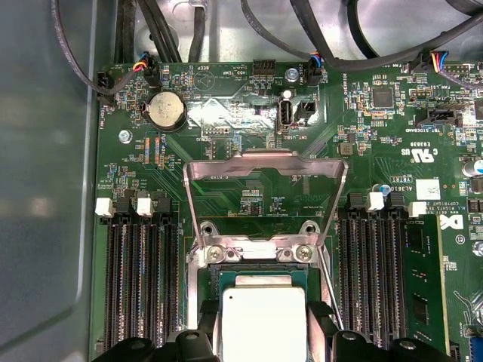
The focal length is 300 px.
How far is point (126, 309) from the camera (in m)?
0.157
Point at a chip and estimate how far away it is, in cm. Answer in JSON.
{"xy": [383, 99], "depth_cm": 17.0}
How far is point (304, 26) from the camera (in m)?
0.131
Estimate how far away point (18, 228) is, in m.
0.112
